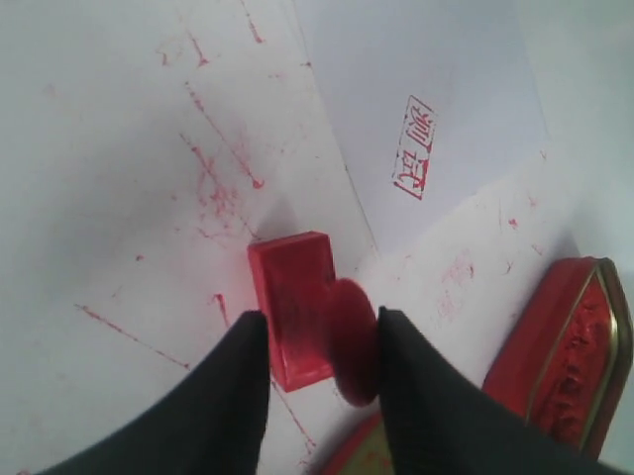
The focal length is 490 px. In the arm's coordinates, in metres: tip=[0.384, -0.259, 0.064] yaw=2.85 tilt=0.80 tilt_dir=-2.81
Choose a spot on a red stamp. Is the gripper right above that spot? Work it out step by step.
Red stamp: pixel (408, 175)
Going straight down, the gripper lands at: (321, 345)
Offset right in the picture: about 0.077 m
Offset up in the picture: about 0.054 m
Picture right, in the arm's axes = (cos(yaw), sin(yaw)) = (cos(2.85), sin(2.85)) = (-0.958, 0.287)
Picture up, in the arm's axes = (-sin(yaw), cos(yaw)) = (-0.287, -0.958)
Move = offset right * picture right + offset up * picture up = 0.077 * (-0.958, 0.287) + 0.054 * (-0.287, -0.958) = (-0.089, -0.030) m
Target = tip + move = (0.384, -0.259) + (-0.089, -0.030) = (0.295, -0.289) m
Distance to move = sqrt((-0.089)^2 + (-0.030)^2) = 0.094 m
Lined up (within 0.02 m)? 0.094 >= 0.02, so no
